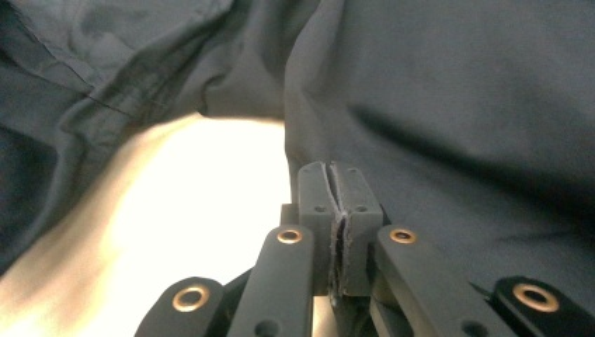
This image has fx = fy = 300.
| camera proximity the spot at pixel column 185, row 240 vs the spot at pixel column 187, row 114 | The spot at pixel column 185, row 240. |
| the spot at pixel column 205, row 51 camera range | 15.7 centimetres. |
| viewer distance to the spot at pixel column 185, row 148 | 14.5 centimetres. |
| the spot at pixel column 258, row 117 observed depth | 15.5 centimetres. |
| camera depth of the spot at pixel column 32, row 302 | 10.8 centimetres. |
